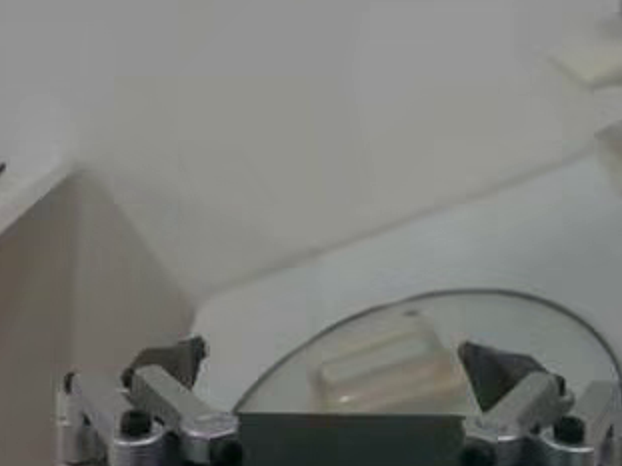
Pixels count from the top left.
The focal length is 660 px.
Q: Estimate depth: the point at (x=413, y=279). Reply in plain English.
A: I'd estimate 599 mm.
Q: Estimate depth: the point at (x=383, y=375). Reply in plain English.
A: I'd estimate 408 mm.
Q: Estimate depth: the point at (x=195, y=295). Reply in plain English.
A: I'd estimate 758 mm.
